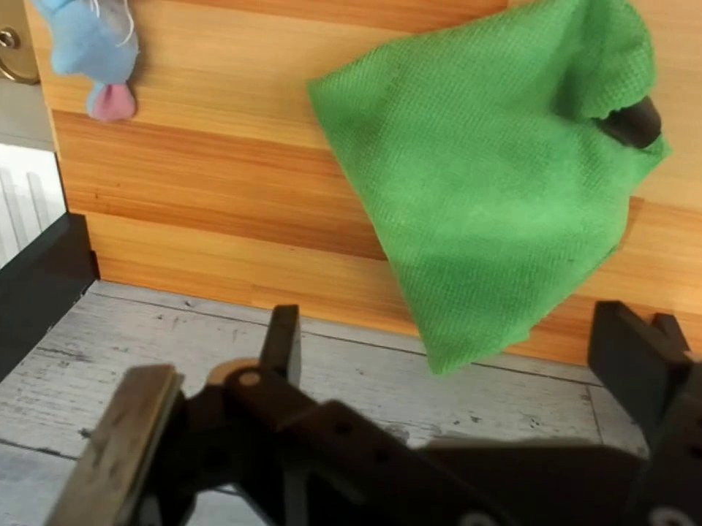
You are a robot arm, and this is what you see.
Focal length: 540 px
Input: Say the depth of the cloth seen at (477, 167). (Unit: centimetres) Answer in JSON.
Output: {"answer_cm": 24.1}
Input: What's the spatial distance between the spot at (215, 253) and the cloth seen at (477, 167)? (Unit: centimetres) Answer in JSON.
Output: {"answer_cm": 16.1}
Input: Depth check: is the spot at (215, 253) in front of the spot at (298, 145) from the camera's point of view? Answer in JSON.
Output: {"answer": false}
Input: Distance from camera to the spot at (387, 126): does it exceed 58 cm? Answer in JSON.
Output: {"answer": false}
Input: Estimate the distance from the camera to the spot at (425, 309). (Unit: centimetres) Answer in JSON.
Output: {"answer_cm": 26.7}
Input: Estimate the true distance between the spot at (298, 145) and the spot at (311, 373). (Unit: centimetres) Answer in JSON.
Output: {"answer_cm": 12.1}
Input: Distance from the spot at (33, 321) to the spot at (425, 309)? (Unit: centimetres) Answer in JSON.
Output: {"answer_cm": 20.8}
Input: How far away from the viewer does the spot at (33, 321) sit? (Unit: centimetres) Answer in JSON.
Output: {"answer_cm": 29.0}
